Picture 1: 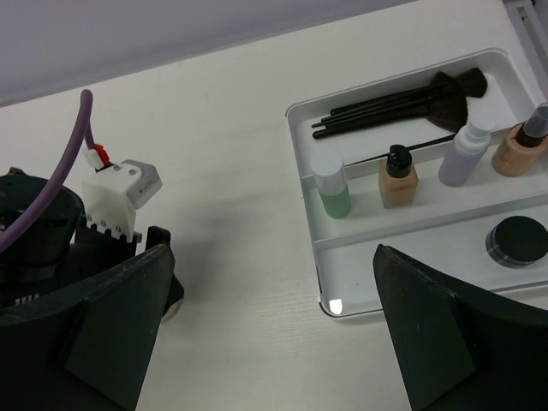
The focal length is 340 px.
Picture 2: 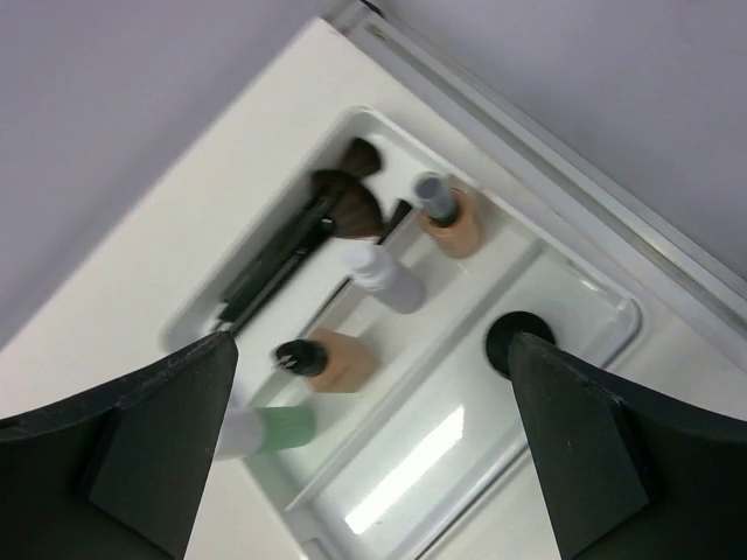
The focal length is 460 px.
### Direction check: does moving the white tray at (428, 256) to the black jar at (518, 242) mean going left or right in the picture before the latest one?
right

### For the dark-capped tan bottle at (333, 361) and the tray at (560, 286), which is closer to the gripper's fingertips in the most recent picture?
dark-capped tan bottle

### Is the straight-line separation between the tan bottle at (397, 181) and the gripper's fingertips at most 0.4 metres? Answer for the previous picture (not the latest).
Yes

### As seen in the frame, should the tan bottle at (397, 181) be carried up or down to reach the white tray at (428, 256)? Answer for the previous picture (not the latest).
down

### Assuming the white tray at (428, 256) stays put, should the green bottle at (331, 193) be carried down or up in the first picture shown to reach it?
down

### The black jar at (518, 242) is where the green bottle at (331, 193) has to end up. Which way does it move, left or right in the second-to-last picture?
right

